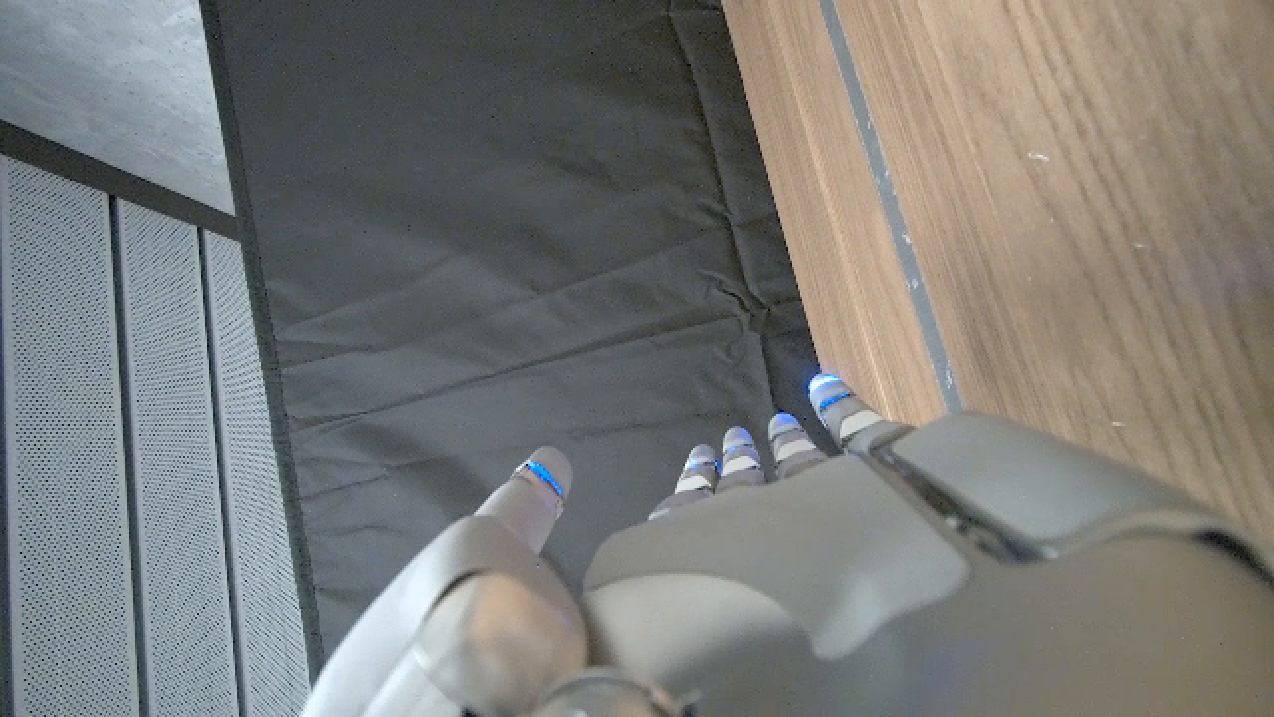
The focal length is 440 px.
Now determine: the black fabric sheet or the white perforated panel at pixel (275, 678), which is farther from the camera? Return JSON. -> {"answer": "white perforated panel"}
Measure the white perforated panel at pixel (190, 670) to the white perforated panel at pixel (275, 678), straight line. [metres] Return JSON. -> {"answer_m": 0.214}
